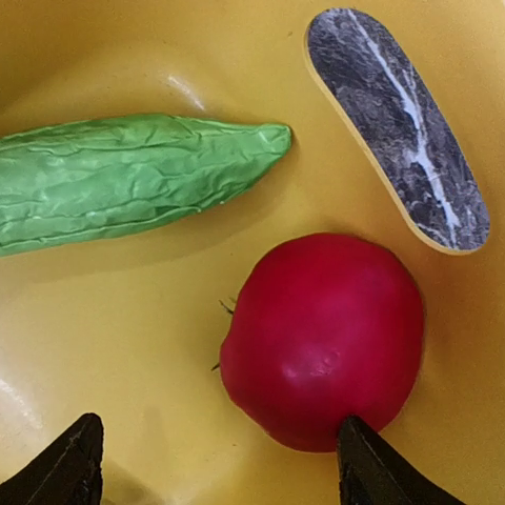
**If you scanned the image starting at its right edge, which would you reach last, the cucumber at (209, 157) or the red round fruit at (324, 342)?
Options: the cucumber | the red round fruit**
the cucumber

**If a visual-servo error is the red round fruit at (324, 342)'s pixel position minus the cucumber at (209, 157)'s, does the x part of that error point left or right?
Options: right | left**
right

